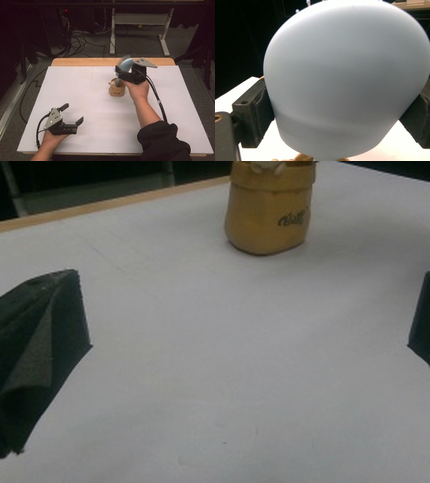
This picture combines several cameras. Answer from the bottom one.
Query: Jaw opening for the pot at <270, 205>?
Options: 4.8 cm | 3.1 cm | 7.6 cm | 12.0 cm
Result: 7.6 cm
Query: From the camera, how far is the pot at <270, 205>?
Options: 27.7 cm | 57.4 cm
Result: 27.7 cm
